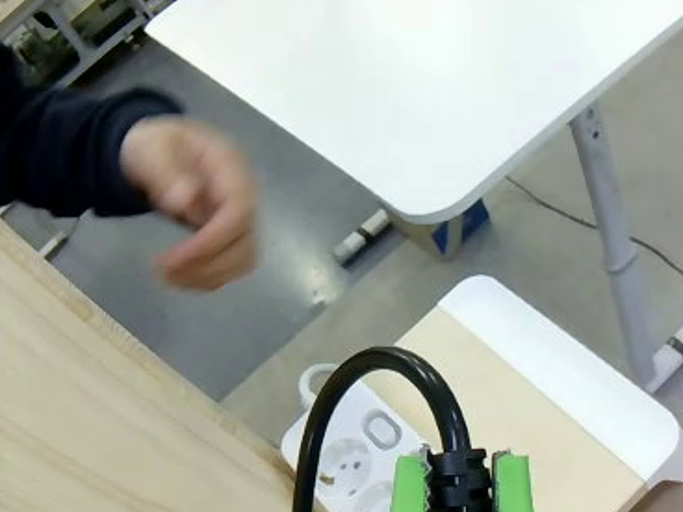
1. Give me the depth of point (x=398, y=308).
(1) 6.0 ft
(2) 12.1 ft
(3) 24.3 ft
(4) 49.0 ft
1
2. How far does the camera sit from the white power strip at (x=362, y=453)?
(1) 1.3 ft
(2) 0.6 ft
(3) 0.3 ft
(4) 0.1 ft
1
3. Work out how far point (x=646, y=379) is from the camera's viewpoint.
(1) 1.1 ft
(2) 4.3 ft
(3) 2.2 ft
2
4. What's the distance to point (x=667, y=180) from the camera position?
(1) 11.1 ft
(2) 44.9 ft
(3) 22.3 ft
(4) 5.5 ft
4
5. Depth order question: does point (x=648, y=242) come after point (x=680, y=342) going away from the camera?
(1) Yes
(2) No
1
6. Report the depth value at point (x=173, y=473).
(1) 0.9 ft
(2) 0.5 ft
1
